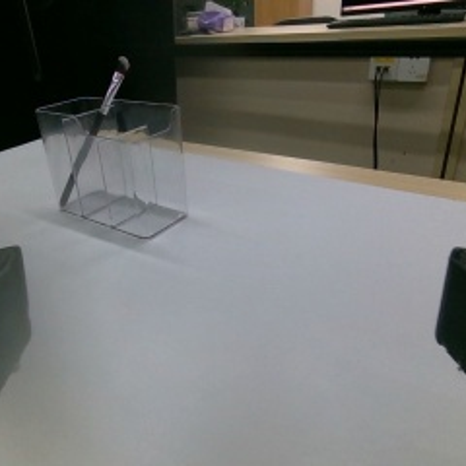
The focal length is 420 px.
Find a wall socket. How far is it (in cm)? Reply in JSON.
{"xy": [406, 68], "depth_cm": 126.8}
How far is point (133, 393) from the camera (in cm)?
21.3
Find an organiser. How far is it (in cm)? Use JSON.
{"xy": [115, 148], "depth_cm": 32.6}
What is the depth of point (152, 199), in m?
0.347
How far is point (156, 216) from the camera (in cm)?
35.5
